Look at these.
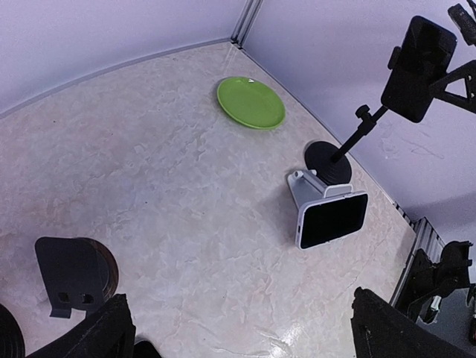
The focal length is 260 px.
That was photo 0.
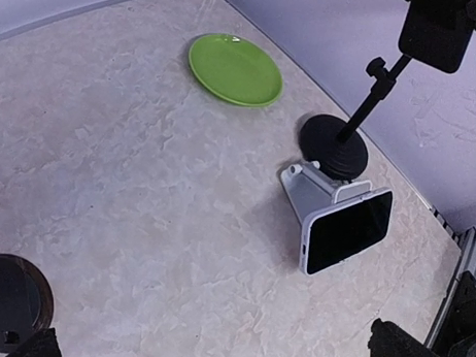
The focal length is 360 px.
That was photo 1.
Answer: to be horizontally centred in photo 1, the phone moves left.
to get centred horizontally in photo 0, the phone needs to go left.
